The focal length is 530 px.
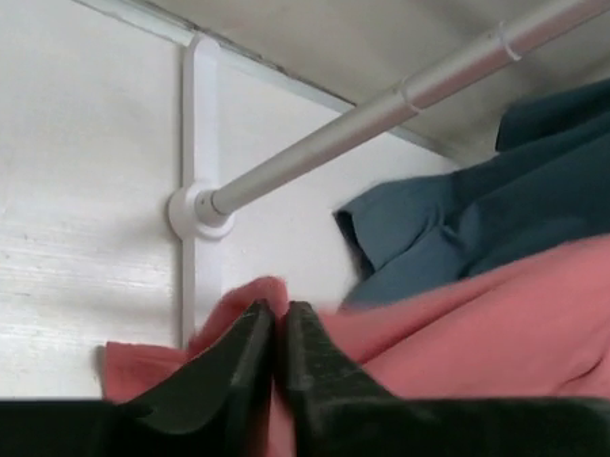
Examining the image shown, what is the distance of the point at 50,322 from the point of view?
15.58 inches

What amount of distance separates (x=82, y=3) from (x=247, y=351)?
0.501 meters

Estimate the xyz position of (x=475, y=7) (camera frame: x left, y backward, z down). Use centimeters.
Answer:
(-19.0, -60.1, -24.6)

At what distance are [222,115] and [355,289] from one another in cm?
24.4

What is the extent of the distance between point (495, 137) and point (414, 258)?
28.4 centimetres

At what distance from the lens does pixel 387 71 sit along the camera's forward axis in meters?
0.696

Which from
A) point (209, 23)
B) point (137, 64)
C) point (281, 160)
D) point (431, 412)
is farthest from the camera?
point (209, 23)

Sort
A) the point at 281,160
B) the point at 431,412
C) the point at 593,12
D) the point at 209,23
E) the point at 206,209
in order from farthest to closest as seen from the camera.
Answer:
1. the point at 209,23
2. the point at 206,209
3. the point at 281,160
4. the point at 593,12
5. the point at 431,412

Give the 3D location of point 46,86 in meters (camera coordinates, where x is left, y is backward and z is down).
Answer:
(0.219, -0.450, -0.120)

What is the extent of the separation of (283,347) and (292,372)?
0.012 metres

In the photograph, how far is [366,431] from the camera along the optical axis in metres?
0.031

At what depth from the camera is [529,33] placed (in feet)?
0.890

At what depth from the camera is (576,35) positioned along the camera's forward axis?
0.662 meters

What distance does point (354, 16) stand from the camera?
0.601 metres

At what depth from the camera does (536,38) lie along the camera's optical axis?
272 mm

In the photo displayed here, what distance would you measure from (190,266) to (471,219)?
0.438 meters

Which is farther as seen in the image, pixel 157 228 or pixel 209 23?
pixel 209 23

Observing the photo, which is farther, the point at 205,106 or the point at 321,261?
the point at 321,261

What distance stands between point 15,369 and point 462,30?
0.578 meters

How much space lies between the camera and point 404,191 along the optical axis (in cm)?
72.0

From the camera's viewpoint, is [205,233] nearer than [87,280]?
No

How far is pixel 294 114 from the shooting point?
0.641 meters

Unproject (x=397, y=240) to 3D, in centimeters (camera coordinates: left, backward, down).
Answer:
(-11.8, -67.5, 1.6)
